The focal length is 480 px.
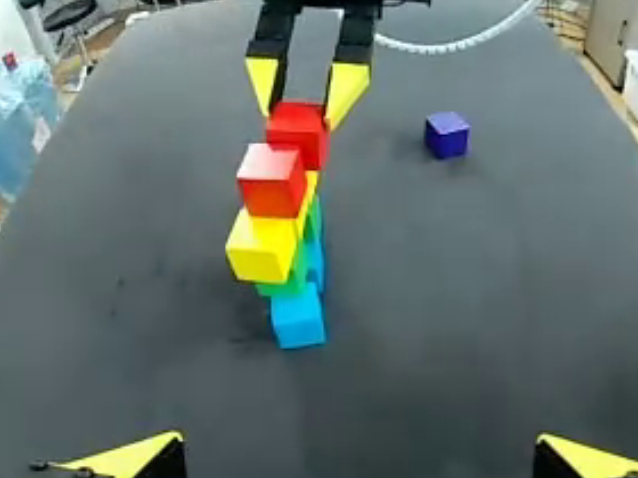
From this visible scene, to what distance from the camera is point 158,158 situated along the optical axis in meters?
0.475

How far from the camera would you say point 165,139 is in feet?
1.629

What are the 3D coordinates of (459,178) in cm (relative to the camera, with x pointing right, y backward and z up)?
(12.1, -40.3, 5.4)

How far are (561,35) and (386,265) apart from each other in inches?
93.27

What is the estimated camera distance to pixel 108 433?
0.931 feet

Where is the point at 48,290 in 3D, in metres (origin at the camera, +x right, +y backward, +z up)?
(-0.240, -0.376, -0.042)

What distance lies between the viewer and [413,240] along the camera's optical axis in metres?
0.363

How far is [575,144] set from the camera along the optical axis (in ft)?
1.383

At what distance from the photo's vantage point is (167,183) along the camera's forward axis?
446 millimetres

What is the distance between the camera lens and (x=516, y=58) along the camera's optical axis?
0.541 m

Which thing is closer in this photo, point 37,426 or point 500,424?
point 500,424

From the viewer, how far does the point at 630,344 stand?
0.912 ft

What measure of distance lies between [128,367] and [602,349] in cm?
33.3

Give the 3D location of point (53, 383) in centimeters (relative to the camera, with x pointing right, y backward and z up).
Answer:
(-20.4, -31.3, -10.6)

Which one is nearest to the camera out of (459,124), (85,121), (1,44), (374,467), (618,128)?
(374,467)

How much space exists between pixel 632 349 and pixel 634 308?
0.119 ft

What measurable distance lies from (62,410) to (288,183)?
0.234m

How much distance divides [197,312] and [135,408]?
84 mm

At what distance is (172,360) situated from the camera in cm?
31.8

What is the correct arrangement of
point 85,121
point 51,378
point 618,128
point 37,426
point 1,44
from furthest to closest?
point 1,44, point 85,121, point 618,128, point 51,378, point 37,426

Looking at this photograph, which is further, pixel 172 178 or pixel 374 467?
pixel 172 178

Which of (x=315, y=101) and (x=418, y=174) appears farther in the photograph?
(x=315, y=101)

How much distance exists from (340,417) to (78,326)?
0.723 ft
